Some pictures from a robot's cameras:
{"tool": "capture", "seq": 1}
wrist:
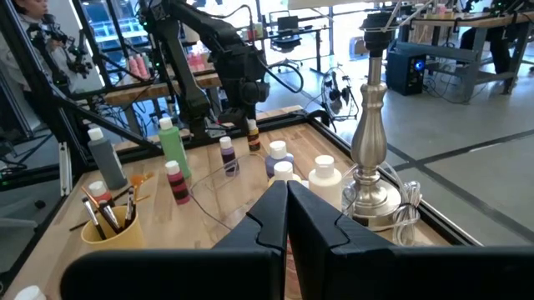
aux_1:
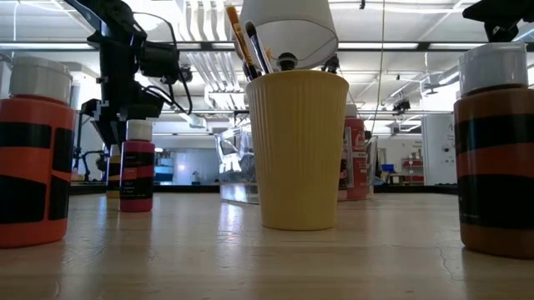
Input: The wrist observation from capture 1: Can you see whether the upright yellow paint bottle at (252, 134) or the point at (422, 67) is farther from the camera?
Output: the point at (422, 67)
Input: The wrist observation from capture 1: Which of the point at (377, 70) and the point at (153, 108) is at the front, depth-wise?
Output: the point at (377, 70)
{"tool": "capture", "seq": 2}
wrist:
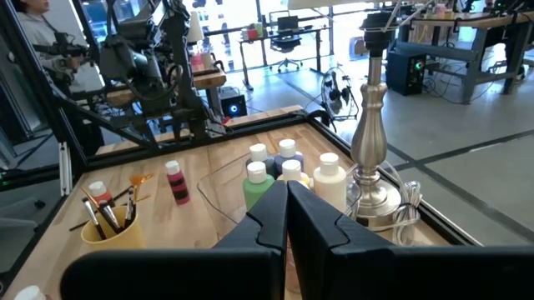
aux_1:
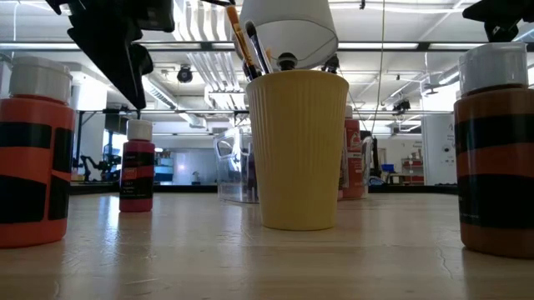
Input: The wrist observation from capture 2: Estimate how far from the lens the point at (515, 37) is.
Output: about 2.61m
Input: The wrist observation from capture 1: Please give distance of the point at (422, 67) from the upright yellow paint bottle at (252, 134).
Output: about 3.09m
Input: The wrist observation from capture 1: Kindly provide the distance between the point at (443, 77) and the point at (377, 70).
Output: about 3.49m
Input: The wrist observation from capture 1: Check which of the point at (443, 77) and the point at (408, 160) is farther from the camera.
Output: the point at (443, 77)
